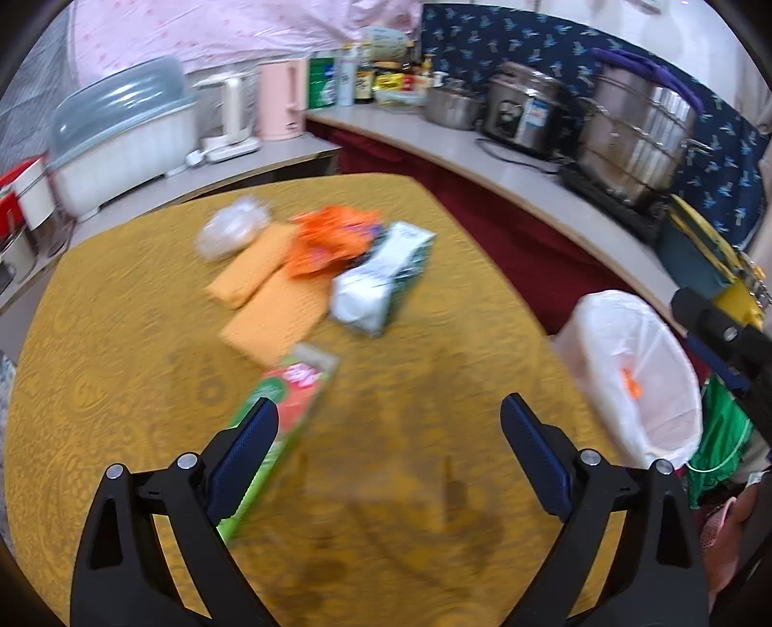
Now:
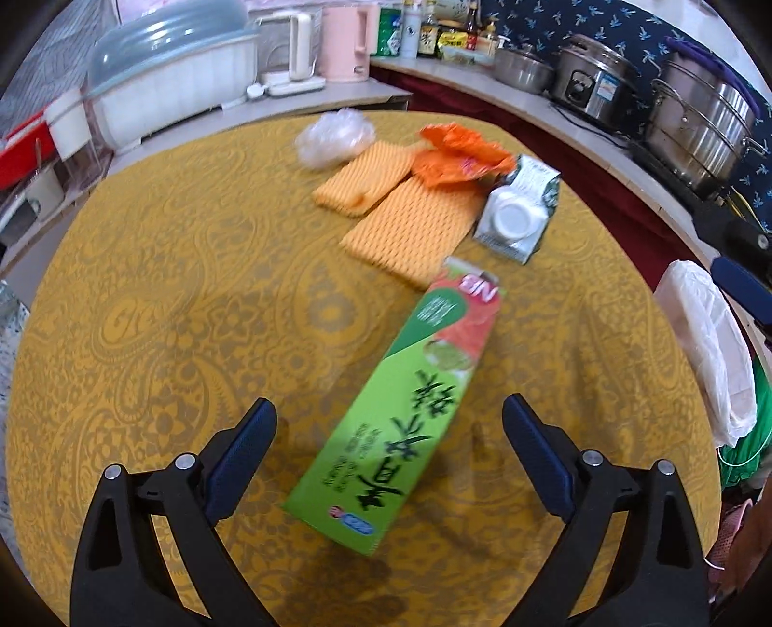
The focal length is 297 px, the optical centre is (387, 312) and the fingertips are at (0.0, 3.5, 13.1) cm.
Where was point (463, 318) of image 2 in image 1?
[283, 401]
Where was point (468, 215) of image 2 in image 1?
[325, 299]
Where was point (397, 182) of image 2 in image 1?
[269, 273]
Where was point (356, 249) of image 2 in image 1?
[232, 339]
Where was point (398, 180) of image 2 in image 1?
[270, 271]
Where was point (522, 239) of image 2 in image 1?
[361, 320]
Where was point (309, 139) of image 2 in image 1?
[207, 234]
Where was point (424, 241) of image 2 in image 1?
[280, 329]
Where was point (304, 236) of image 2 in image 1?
[200, 327]
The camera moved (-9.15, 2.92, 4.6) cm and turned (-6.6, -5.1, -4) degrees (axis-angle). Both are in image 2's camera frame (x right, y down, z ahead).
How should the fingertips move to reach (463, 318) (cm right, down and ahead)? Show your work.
Same point in image 1: (283, 401)
Lens distortion: too large to triangulate
Depth: about 14.2 cm
Right of the camera: about 3.8 cm
Down from the camera: about 0.3 cm
From the fingertips = (right, down, depth) - fingertips = (3.8, 0.3, 14.2) - (0.0, 3.5, 13.1) = (3.8, -3.2, 1.1) cm
Between the fingers? no
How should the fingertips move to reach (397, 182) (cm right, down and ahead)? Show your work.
Same point in image 1: (269, 273)
Lens distortion: too large to triangulate
Depth: about 22.5 cm
Right of the camera: about 0.8 cm
Down from the camera: about -10.6 cm
From the fingertips = (right, down, depth) - fingertips = (0.8, -10.6, 22.5) - (0.0, 3.5, 13.1) = (0.8, -14.1, 9.4) cm
Between the fingers? no
